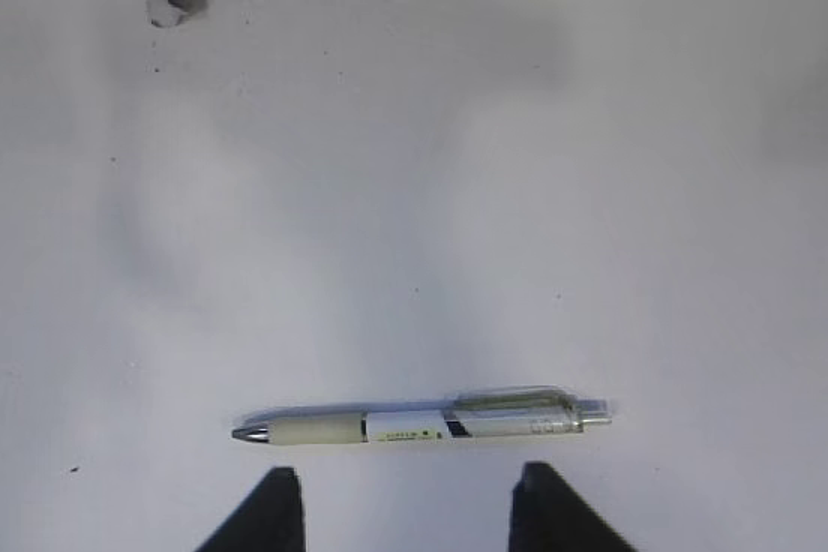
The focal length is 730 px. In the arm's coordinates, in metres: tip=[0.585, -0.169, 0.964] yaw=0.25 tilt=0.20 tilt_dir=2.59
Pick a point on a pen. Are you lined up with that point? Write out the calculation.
Pen: pixel (509, 413)
Spot straight below the gripper: (455, 274)
Offset right in the picture: about 0.022 m
Offset up in the picture: about -0.051 m
Picture right, in the arm's axes = (cos(yaw), sin(yaw)) = (cos(0.25), sin(0.25)) = (0.969, 0.247)
Picture up, in the arm's axes = (-sin(yaw), cos(yaw)) = (-0.247, 0.969)
Move = offset right * picture right + offset up * picture up = 0.022 * (0.969, 0.247) + (-0.051) * (-0.247, 0.969) = (0.034, -0.044) m
Target = tip + move = (0.585, -0.169) + (0.034, -0.044) = (0.619, -0.213) m
Length of the move = sqrt(0.034^2 + (-0.044)^2) = 0.056 m
Lined up (within 0.02 m)? 0.056 >= 0.02, so no
